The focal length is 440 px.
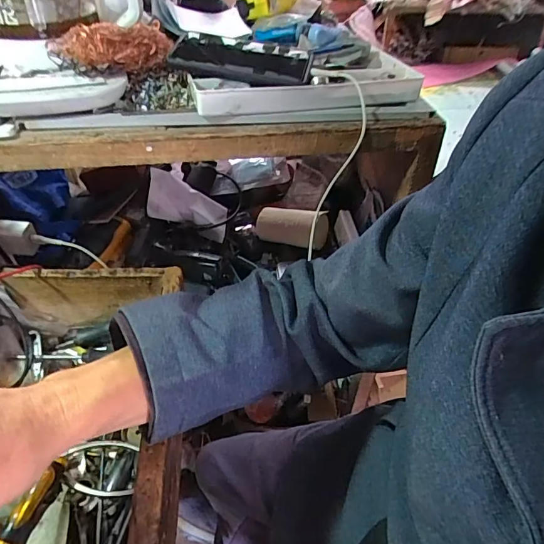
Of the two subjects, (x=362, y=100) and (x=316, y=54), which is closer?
(x=362, y=100)

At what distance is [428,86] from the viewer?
1.921 meters

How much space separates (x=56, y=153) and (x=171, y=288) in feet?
0.627

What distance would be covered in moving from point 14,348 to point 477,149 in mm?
462

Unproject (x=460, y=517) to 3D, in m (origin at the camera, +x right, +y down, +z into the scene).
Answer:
(0.101, 0.132, 0.236)

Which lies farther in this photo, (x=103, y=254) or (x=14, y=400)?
(x=103, y=254)

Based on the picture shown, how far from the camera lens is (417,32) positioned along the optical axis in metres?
2.293

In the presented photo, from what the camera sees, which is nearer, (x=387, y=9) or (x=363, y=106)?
(x=363, y=106)

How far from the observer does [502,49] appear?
6.938 ft

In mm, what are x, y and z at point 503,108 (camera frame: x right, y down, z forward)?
(133, -94, 253)

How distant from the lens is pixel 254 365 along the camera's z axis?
13.83 inches

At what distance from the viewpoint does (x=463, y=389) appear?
0.233 m

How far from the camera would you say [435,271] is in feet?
0.906

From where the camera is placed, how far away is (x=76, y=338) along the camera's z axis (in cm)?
48.4

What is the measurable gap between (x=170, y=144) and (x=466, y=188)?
0.327 m

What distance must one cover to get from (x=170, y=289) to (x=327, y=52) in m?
0.367

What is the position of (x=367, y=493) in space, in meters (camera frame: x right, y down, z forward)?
(0.095, 0.220, 0.435)

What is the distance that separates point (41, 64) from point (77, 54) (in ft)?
0.186

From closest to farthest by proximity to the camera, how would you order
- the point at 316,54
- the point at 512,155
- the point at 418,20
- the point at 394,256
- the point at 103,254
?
the point at 512,155, the point at 394,256, the point at 316,54, the point at 103,254, the point at 418,20

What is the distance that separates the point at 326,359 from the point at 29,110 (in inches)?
15.34

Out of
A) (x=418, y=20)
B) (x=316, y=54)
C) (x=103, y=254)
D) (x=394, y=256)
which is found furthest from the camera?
(x=418, y=20)

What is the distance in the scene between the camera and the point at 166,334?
319 millimetres

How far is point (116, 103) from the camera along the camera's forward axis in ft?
1.595
